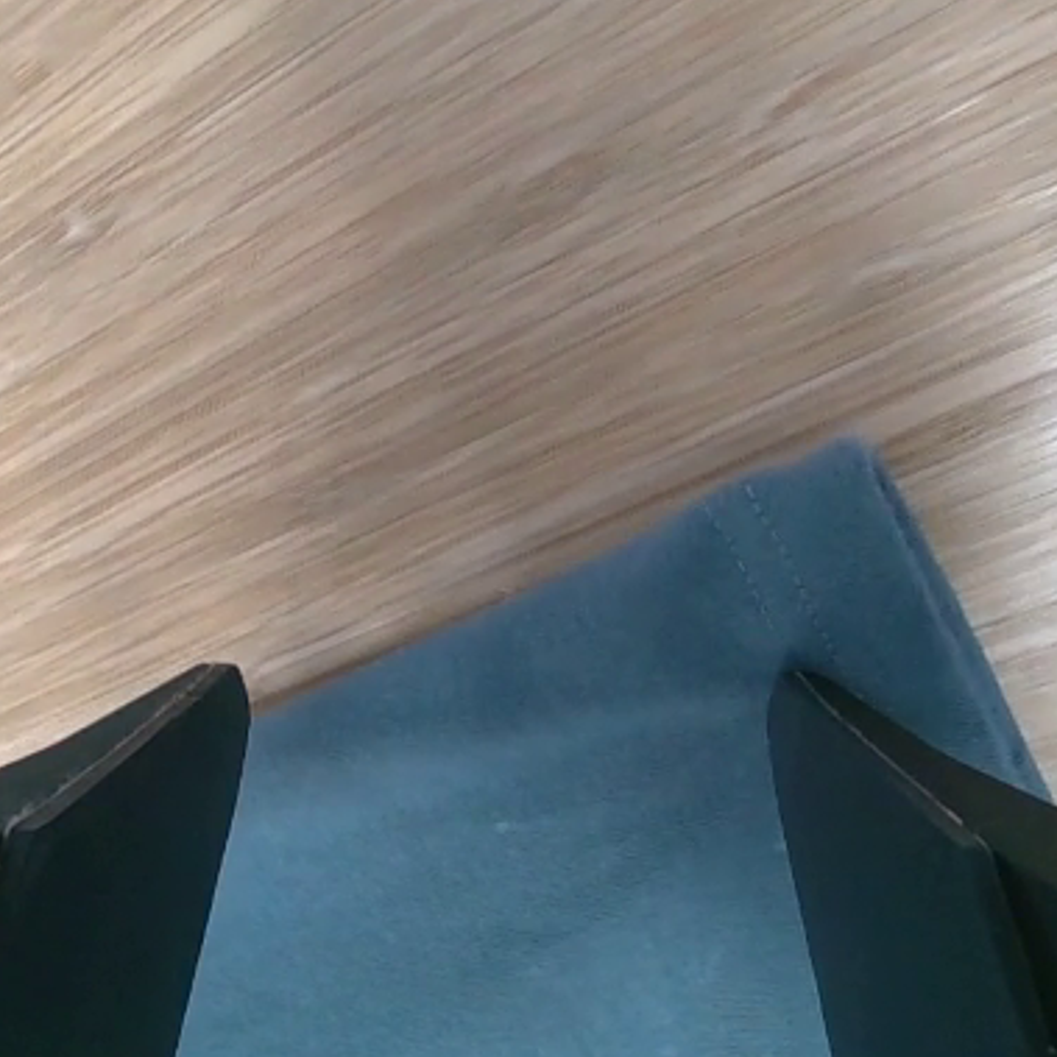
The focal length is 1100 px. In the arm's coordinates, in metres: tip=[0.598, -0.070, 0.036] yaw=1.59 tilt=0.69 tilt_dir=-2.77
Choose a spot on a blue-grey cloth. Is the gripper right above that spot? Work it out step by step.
Blue-grey cloth: at (506, 985)
Spot straight below the gripper: (525, 661)
Gap right in the image ≈ -0.003 m
Gap up in the image ≈ -0.057 m
Image right, in the arm's axes = (cos(yaw), sin(yaw)) = (cos(1.59), sin(1.59)) = (-0.019, 1.000)
Image up, in the arm's axes = (-sin(yaw), cos(yaw)) = (-1.000, -0.019)
Move = gap right × image right + gap up × image up = -0.003 × (-0.019, 1.000) + (-0.057) × (-1.000, -0.019) = (0.057, -0.002) m
Goal = tip + move = (0.598, -0.070) + (0.057, -0.002) = (0.655, -0.072) m
Distance to move = √(0.057² + (-0.002)²) = 0.057 m
Lined up (within 0.02 m)? 0.057 ≥ 0.02, so no
